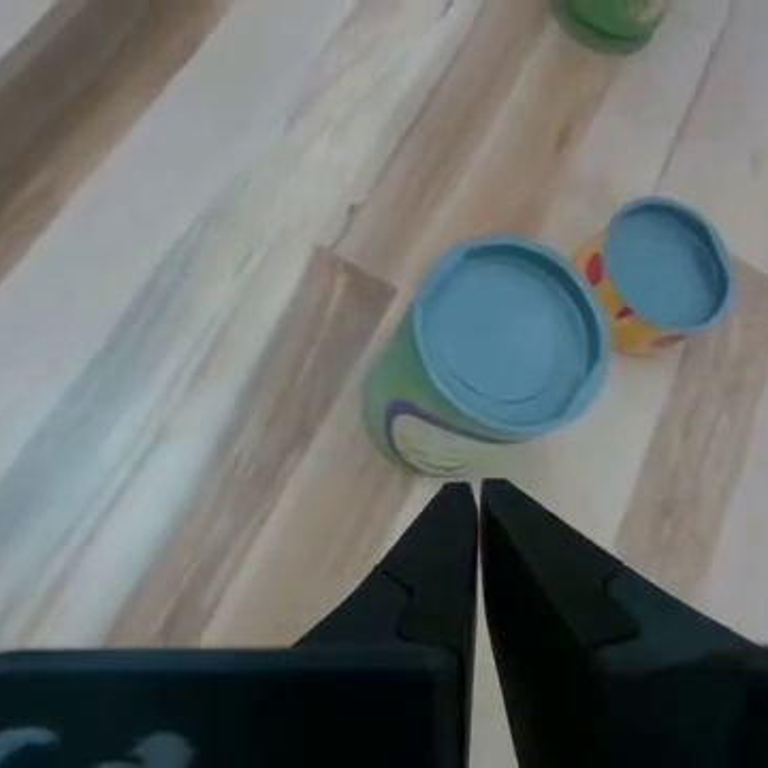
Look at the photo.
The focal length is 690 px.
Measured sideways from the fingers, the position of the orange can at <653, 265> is 10 cm to the right.
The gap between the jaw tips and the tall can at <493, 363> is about 11 cm.
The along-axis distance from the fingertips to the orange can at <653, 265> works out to 21 cm.
